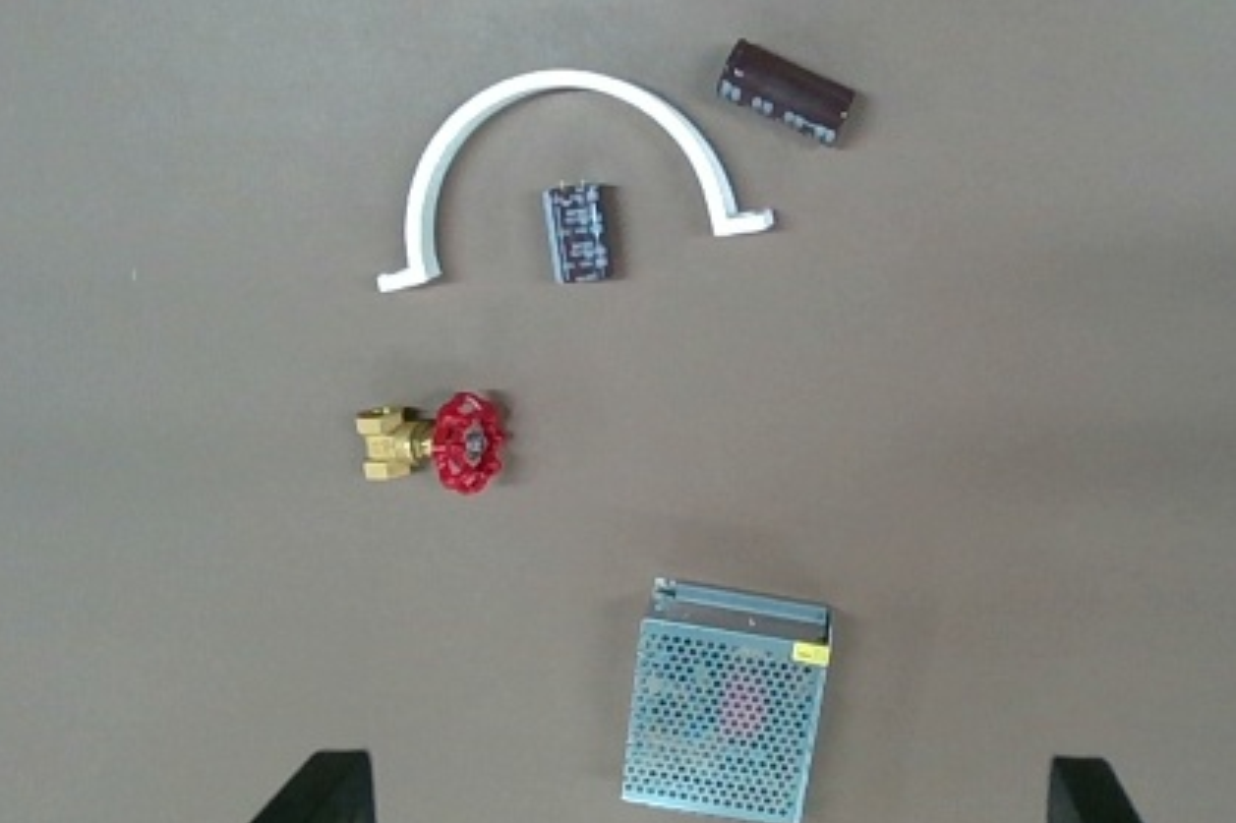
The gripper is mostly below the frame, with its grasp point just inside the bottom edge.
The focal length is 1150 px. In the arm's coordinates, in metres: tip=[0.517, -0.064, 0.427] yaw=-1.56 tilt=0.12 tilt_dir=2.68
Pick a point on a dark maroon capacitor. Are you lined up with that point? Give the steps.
Dark maroon capacitor: at (762, 81)
Spot straight below the gripper: (808, 343)
Offset right in the image: about -0.019 m
Offset up in the image: about 0.130 m
Image right, in the arm's axes = (cos(yaw), sin(yaw)) = (cos(-1.56), sin(-1.56)) = (0.011, -1.000)
Image up, in the arm's axes = (-sin(yaw), cos(yaw)) = (1.000, 0.011)
Move = offset right * image right + offset up * image up = -0.019 * (0.011, -1.000) + 0.130 * (1.000, 0.011) = (0.130, 0.020) m
Goal = tip + move = (0.517, -0.064) + (0.130, 0.020) = (0.647, -0.044) m
Length of the move = sqrt(0.130^2 + 0.020^2) = 0.132 m
Lined up (within 0.02 m)? 0.132 >= 0.02, so no
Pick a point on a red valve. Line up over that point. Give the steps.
Red valve: at (467, 432)
Spot straight below the gripper: (808, 343)
Offset right in the image: about -0.173 m
Offset up in the image: about -0.039 m
Image right, in the arm's axes = (cos(yaw), sin(yaw)) = (cos(-1.56), sin(-1.56)) = (0.011, -1.000)
Image up, in the arm's axes = (-sin(yaw), cos(yaw)) = (1.000, 0.011)
Move = offset right * image right + offset up * image up = -0.173 * (0.011, -1.000) + (-0.039) * (1.000, 0.011) = (-0.041, 0.173) m
Goal = tip + move = (0.517, -0.064) + (-0.041, 0.173) = (0.476, 0.109) m
Length of the move = sqrt((-0.041)^2 + 0.173^2) = 0.178 m
Lined up already (within 0.02 m)? 0.178 >= 0.02, so no
